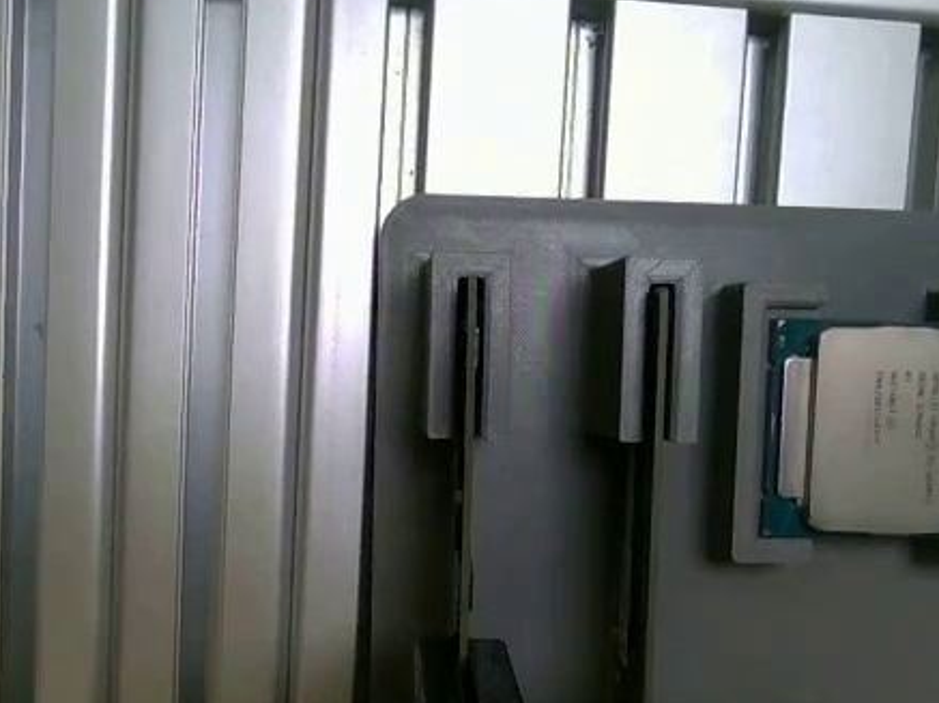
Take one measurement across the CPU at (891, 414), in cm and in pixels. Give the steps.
True size ≈ 4.2 cm
Opposite edges: (889, 534), (893, 326)
Size in pixels = √((893 − 889)² + (534 − 326)²) = 208 px
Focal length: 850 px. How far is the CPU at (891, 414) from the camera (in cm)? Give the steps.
Depth = focal length × true size ÷ size in pixels = 850 × 4.2 ÷ 208 = 17.2 cm
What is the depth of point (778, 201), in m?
0.186
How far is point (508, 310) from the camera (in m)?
0.168
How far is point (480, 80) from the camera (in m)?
0.182
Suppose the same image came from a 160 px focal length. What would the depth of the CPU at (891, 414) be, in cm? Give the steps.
Depth = focal length × true size ÷ size in pixels = 160 × 4.2 ÷ 208 = 3.2 cm
